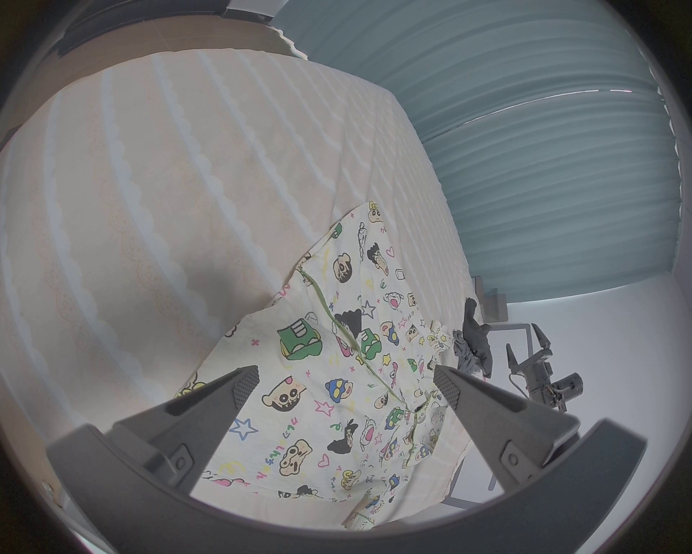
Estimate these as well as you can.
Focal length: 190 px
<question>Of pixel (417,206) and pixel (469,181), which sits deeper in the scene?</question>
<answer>Pixel (469,181).</answer>
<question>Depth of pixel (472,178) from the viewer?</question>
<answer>~41.3 inches.</answer>
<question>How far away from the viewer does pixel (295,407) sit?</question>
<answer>~6.8 inches.</answer>
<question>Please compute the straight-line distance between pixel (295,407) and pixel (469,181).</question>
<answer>~60.1 inches.</answer>
